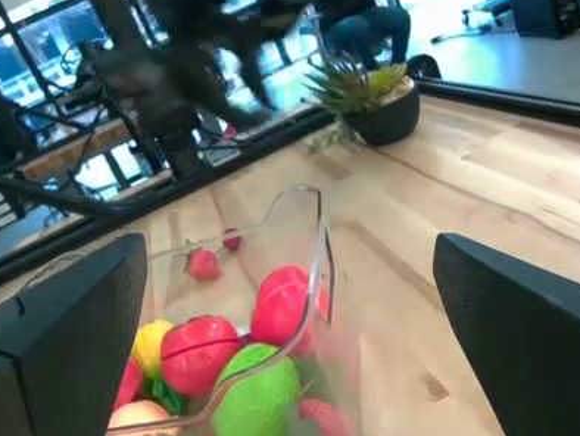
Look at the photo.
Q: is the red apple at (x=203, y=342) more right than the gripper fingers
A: No
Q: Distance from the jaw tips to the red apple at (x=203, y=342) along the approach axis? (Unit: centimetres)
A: 15.7
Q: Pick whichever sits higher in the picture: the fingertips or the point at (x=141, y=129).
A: The point at (x=141, y=129)
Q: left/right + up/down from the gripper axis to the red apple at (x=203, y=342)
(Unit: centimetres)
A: 4.6 to the left; 15.6 down
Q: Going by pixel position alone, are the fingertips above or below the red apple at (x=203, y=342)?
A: Above
